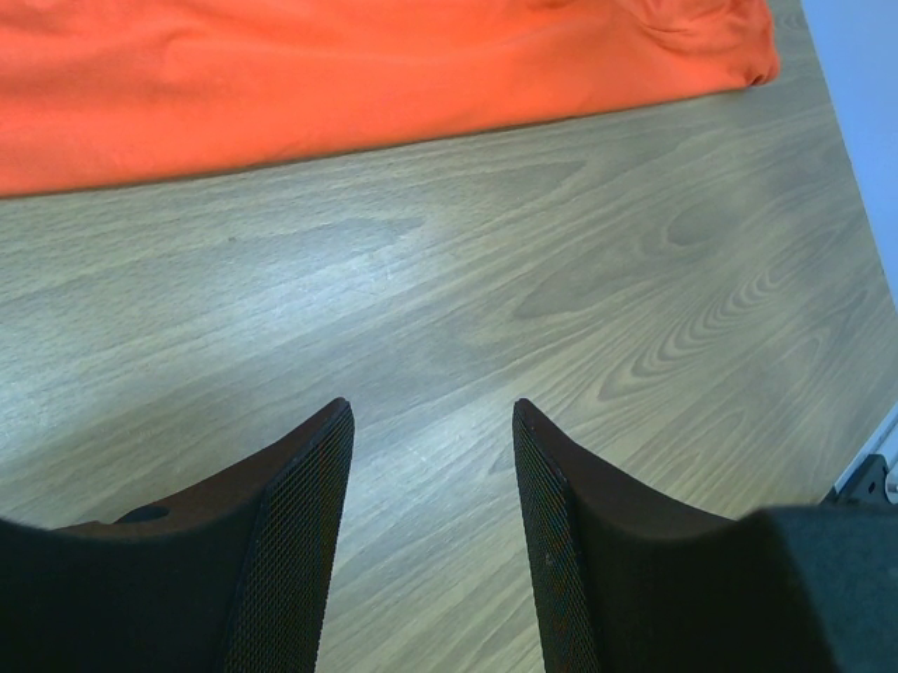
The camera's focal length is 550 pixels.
How far are the fingers' ends from the cloth at pixel (122, 90)? Answer in cm. 17.2 centimetres
